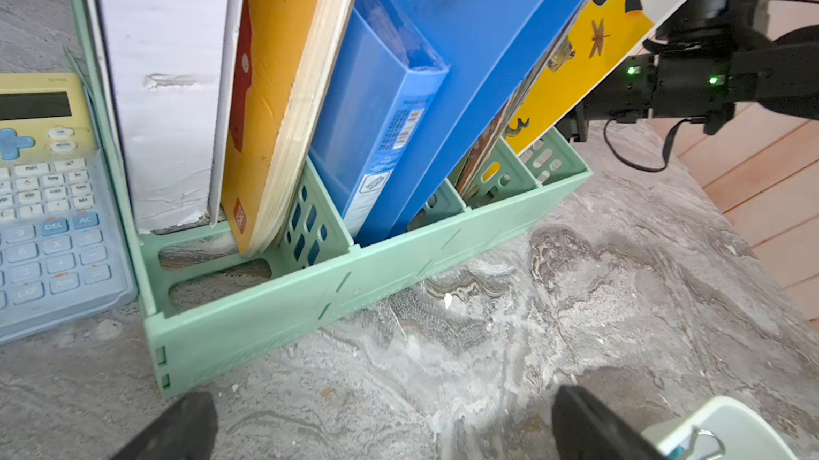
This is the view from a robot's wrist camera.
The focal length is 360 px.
Within 1cm, is the end effector aimed at the file organizer near column 330, row 277? Yes or no? -> No.
How far does the hand have to reach forward to get level with the file organizer near column 330, row 277? -> Roughly 6.9cm.
